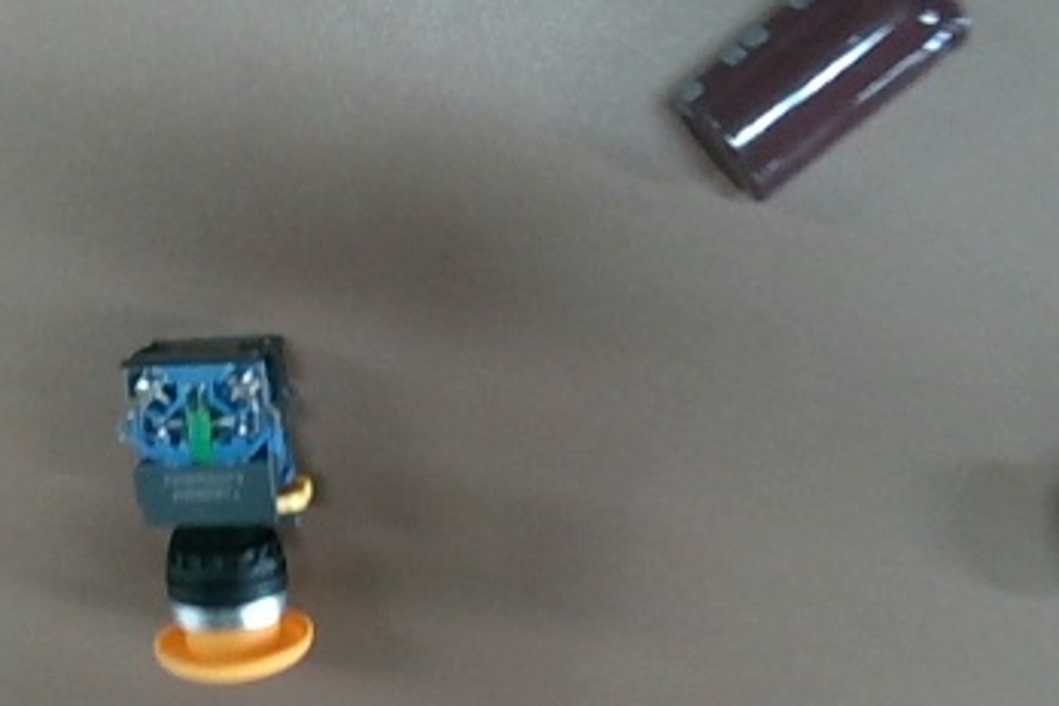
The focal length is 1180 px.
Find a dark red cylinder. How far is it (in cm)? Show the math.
Location: (874, 16)
Edge pixels: (782, 6), (867, 114)
Apparent size = √((867 - 782)² + (114 - 6)²) = 137 px
True size ≈ 2.8 cm
Distance from the camera = focal length × true size / apparent size = 1180 × 2.8 / 137 = 24.1 cm
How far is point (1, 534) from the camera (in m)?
0.31
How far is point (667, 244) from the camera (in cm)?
27.0
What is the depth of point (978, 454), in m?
0.28
